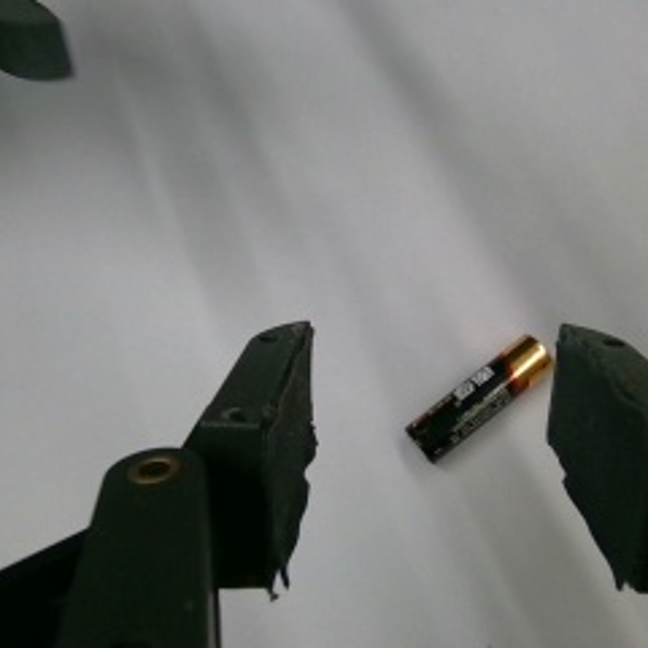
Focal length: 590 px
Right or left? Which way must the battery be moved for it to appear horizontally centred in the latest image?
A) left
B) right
A
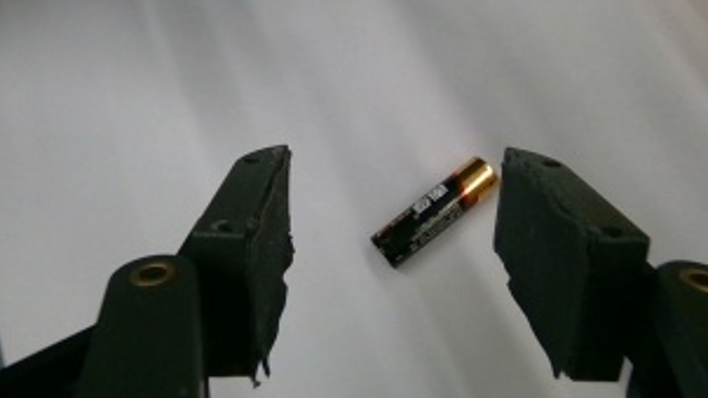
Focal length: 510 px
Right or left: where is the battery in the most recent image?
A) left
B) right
B
